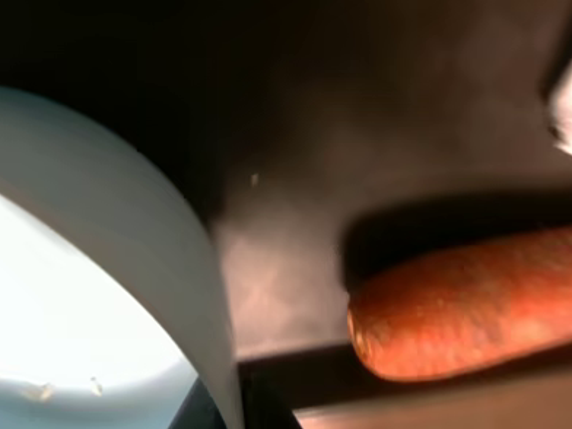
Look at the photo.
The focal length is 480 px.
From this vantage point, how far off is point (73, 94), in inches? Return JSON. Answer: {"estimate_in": 4.2}
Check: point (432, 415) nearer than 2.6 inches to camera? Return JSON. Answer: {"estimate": false}
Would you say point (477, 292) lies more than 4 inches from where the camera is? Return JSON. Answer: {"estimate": true}
